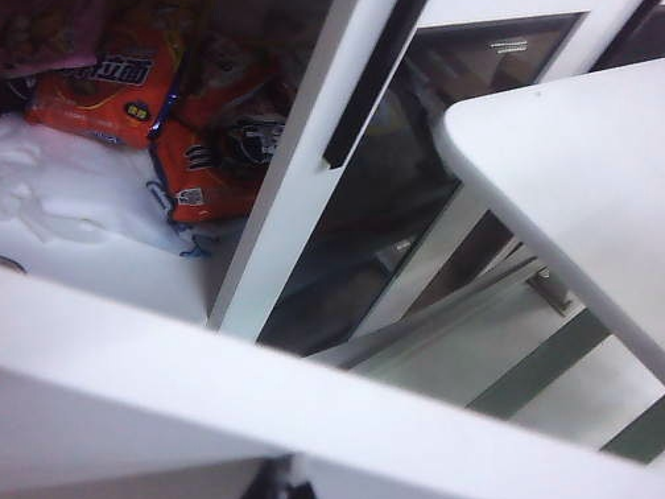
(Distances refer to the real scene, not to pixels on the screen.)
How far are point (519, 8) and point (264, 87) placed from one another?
319mm

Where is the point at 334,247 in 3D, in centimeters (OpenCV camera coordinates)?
(0.2, -0.2, 71.3)

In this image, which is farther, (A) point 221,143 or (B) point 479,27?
(A) point 221,143

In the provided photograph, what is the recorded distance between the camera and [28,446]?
0.10 metres

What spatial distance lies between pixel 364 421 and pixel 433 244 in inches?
28.89

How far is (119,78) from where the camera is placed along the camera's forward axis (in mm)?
602

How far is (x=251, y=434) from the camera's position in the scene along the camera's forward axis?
9.0cm

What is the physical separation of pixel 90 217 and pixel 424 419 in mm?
551

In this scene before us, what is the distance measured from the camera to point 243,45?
27.57 inches

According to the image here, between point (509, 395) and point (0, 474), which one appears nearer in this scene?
point (0, 474)

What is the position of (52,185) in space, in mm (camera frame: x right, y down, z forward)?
(-273, -62, 588)

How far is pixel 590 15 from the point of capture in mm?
555

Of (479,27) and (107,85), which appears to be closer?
(479,27)

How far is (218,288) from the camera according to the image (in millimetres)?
605

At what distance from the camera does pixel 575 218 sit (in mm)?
390

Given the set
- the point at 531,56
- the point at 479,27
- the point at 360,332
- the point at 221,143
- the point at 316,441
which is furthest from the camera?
the point at 360,332

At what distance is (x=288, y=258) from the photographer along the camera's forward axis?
0.54 meters

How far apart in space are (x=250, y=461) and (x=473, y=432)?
0.04 metres

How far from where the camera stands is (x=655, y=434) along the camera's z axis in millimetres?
608

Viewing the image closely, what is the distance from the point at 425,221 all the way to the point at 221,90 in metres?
0.30

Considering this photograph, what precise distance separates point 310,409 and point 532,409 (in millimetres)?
748

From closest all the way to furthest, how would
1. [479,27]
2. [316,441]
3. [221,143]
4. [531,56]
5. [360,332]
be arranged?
[316,441]
[479,27]
[531,56]
[221,143]
[360,332]

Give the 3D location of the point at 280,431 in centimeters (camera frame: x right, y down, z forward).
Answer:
(-0.8, 2.8, 9.3)
